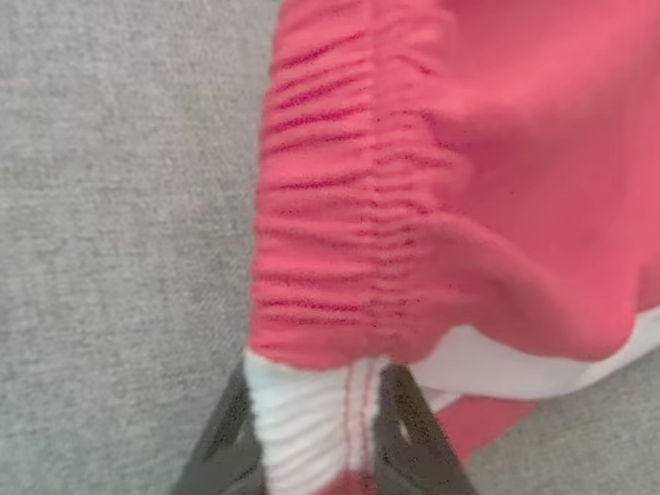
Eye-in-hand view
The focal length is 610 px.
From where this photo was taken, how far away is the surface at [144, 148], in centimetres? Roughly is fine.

about 12 centimetres

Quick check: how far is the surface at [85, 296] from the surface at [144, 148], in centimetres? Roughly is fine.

about 3 centimetres

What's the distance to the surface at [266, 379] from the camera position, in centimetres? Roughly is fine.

about 8 centimetres

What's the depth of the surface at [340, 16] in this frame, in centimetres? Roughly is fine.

about 8 centimetres

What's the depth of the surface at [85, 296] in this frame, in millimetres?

about 103 millimetres

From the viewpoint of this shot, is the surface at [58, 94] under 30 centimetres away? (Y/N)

Y

